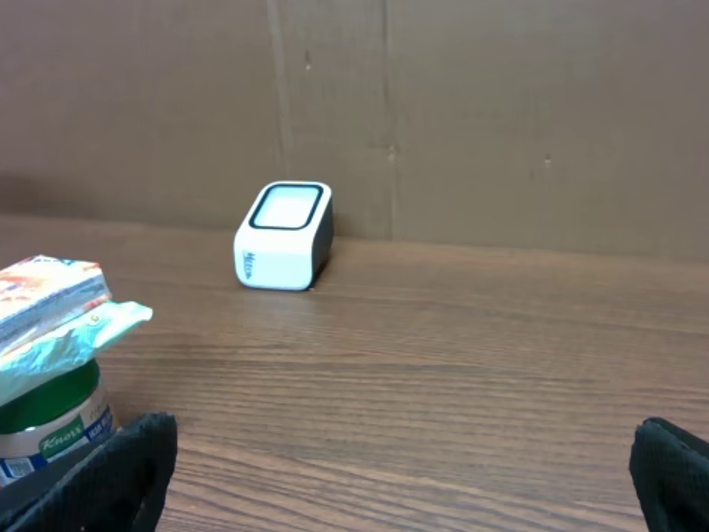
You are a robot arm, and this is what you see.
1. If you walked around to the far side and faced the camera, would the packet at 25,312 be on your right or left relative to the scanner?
Right
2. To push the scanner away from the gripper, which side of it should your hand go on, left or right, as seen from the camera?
Right
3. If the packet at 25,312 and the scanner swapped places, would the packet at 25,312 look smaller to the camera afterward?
Yes
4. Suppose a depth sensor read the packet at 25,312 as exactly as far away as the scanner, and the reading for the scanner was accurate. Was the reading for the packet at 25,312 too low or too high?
Too high
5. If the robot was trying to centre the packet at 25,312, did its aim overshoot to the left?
No
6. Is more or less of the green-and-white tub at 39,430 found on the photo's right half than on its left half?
Less
